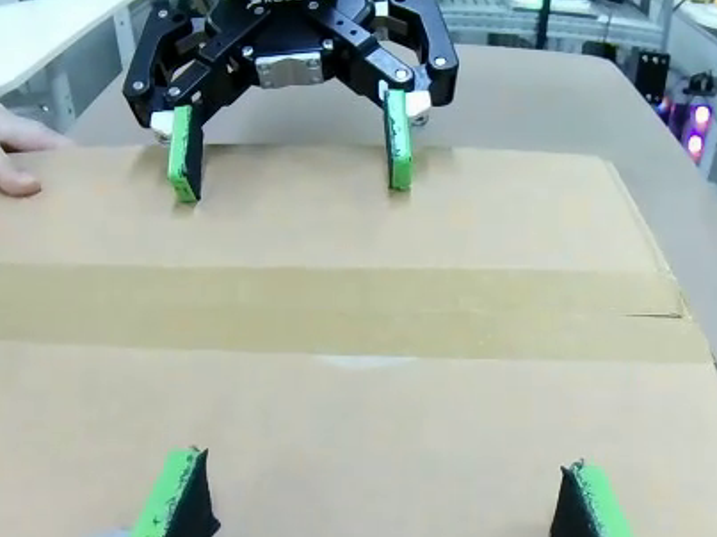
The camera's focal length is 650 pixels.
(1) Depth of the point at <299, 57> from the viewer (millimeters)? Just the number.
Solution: 279
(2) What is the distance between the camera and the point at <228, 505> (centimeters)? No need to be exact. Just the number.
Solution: 15
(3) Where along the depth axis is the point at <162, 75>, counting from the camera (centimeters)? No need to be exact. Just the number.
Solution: 29
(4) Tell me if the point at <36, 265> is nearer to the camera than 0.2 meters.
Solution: No
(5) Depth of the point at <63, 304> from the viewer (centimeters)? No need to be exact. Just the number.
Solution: 22
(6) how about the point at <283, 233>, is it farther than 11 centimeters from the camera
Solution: Yes
